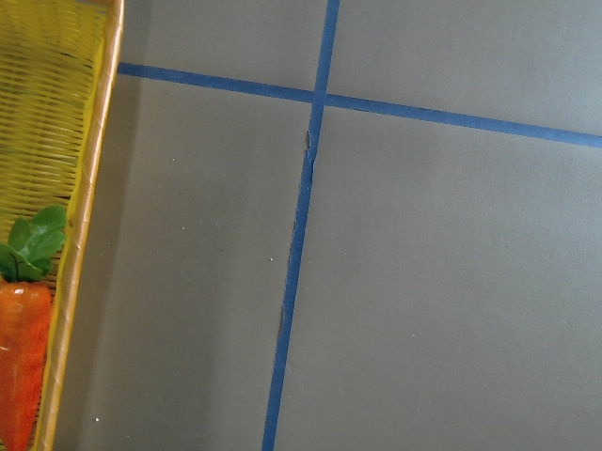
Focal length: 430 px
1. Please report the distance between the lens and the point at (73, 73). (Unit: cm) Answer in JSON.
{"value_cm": 34.7}
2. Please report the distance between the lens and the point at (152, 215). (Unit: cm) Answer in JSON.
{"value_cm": 35.9}
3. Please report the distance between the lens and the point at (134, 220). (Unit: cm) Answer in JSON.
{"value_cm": 35.8}
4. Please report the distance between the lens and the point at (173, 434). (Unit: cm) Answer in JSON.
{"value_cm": 36.0}
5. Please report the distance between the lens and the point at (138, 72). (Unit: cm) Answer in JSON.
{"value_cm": 35.9}
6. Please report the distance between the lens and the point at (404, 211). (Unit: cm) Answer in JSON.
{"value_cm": 36.9}
